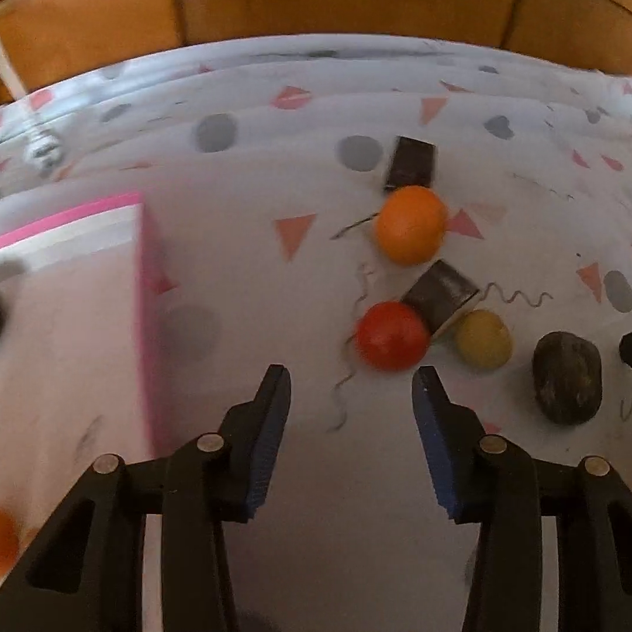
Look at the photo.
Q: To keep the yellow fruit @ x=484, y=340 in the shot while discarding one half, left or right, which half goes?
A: left
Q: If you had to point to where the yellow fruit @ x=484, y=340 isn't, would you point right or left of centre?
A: left
